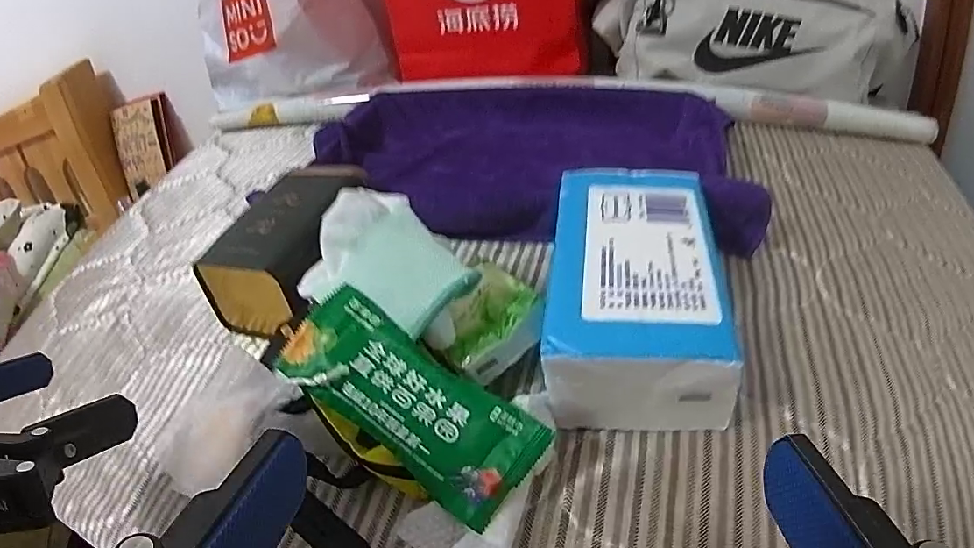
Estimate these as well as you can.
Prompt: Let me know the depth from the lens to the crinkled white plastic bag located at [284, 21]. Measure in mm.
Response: 527

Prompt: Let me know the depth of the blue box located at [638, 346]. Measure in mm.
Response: 226

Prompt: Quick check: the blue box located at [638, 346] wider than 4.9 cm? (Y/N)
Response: Y

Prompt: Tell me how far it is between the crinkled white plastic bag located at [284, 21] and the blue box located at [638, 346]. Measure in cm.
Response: 55.8

